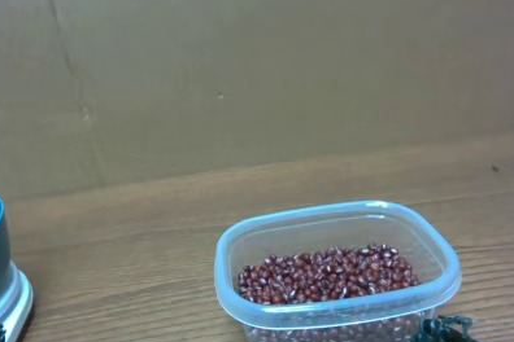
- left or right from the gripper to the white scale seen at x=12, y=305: Left.
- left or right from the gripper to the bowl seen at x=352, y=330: Right.
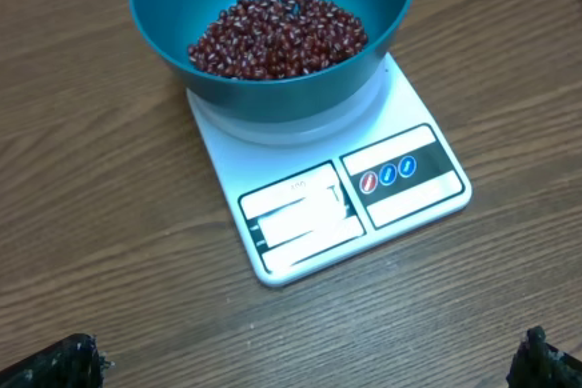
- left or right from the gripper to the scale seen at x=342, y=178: Right.
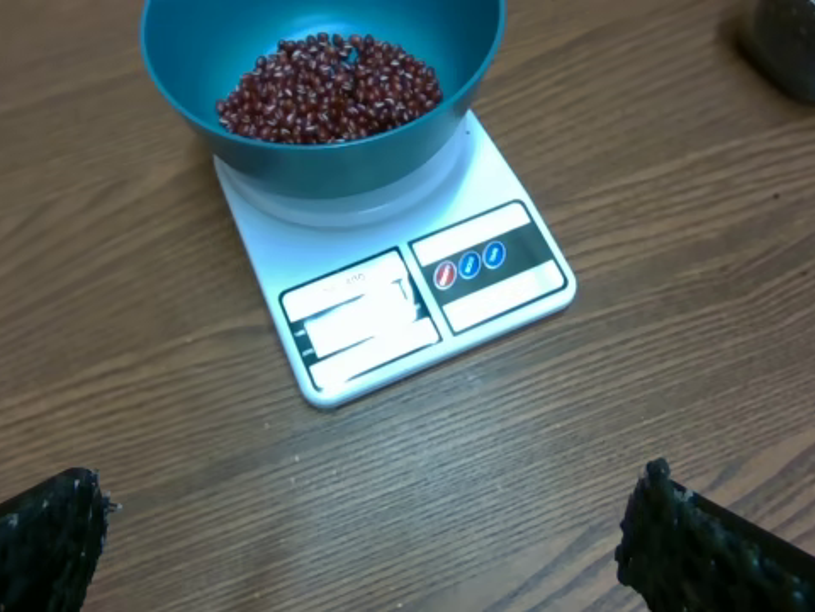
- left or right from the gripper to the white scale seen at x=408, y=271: Right.
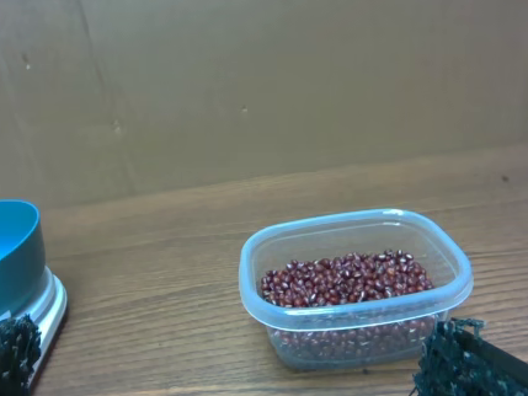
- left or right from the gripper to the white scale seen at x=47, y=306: Left.
